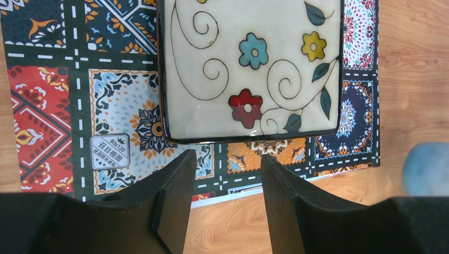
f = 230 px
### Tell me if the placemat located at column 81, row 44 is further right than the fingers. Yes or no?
no

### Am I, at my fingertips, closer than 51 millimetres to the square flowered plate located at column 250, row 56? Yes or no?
no

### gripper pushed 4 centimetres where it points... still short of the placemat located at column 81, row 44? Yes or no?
yes

